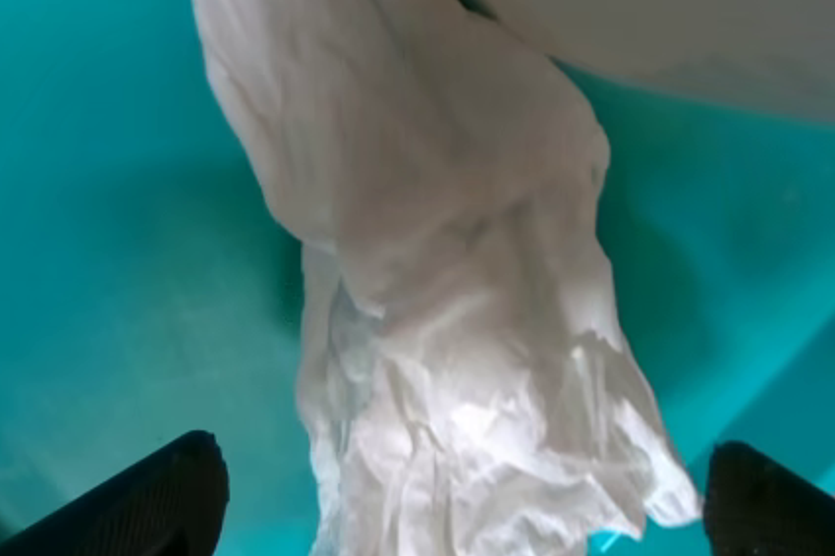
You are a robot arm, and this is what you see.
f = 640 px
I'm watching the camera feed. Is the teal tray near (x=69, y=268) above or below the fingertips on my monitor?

above

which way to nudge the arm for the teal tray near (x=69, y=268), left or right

left

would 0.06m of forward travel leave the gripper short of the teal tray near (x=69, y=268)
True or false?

false

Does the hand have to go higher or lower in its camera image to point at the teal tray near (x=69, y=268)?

up

